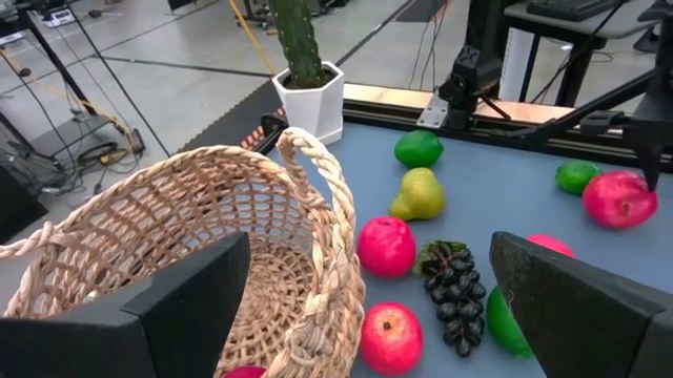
[request] To blur out the lime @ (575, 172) for privacy, which half of the image can stay sharp, right or left?
[a] right
[b] left
[reply] [b]
[request] Which direction, right or left in the image, do you nudge the fruit @ (416, 204) to move it farther from the red apple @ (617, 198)?
[a] right
[b] left
[reply] [b]
[request] If the image is turned a quarter turn counterclockwise, does the fruit @ (416, 204) end up higher or lower than the red apple?
[a] lower
[b] higher
[reply] [a]
[request] Would the basket @ (216, 192) get closer to the centre if the camera's view shifted right?
[a] yes
[b] no
[reply] [b]
